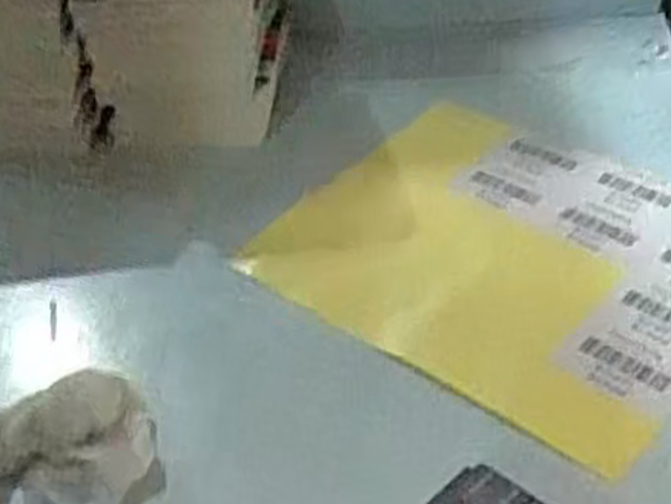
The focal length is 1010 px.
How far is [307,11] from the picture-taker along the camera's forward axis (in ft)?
2.398

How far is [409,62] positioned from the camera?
2.450 feet

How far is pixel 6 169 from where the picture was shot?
64.6 centimetres

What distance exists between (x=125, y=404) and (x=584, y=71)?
389mm

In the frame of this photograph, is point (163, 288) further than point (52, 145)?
No

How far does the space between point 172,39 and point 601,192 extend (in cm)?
26.9

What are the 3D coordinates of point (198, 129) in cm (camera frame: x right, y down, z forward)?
(-8.7, -7.7, 63.9)

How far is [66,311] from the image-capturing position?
1.754 ft

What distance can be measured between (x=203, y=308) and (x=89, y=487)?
116mm

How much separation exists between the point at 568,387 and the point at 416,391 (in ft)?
0.230

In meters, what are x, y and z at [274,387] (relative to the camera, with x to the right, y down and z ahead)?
(-0.030, 0.065, 0.487)

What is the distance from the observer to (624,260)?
536mm

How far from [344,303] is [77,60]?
237 mm

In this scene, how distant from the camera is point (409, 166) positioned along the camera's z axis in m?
0.616

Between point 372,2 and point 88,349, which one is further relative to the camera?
point 372,2

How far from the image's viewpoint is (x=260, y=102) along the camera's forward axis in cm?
64.1

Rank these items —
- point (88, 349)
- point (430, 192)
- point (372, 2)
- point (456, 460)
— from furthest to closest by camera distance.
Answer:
point (372, 2) > point (430, 192) > point (88, 349) > point (456, 460)

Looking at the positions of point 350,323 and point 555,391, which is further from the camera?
point 350,323

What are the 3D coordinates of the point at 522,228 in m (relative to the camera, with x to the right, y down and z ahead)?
(0.104, -0.013, 0.563)

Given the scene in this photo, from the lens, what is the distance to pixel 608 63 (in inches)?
26.97

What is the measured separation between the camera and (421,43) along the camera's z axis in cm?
73.7

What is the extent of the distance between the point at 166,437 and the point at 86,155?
0.242m

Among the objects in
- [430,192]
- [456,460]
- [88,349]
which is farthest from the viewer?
[430,192]
